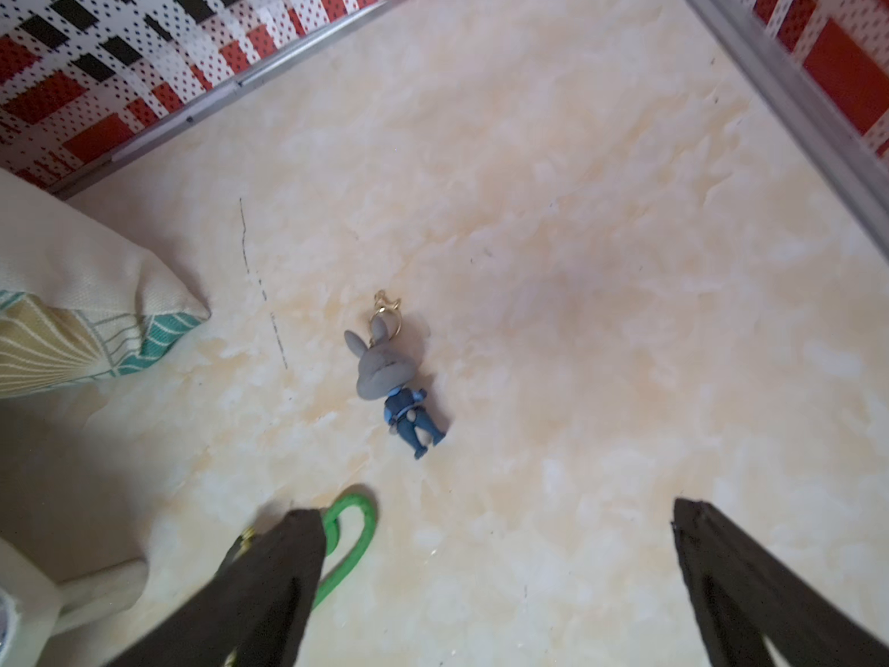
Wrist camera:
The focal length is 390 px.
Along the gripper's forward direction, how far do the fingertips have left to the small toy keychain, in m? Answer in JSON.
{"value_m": 0.117}
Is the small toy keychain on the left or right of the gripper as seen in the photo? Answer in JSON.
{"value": "left"}
